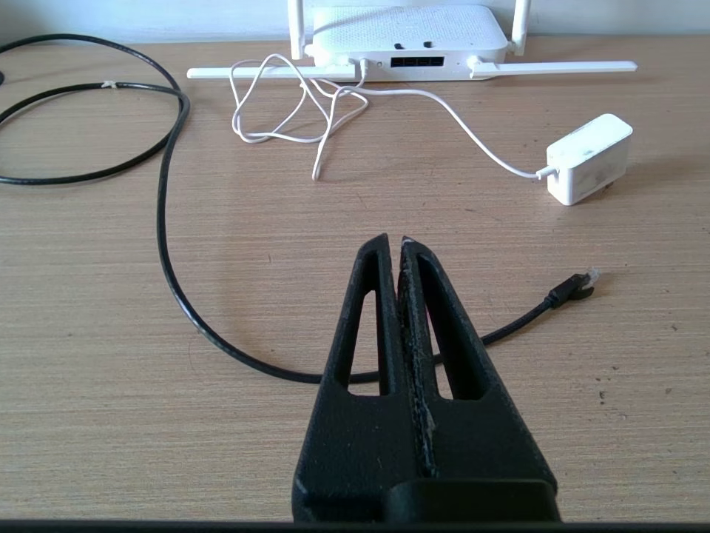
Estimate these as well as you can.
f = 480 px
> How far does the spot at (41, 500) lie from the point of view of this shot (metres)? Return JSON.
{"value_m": 0.238}
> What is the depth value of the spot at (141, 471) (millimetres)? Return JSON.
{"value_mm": 246}
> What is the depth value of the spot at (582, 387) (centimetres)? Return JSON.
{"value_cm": 27.3}
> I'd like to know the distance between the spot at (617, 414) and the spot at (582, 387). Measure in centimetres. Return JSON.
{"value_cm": 2.2}
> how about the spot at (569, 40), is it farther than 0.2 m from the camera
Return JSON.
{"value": true}
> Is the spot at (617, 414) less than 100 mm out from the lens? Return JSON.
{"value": false}
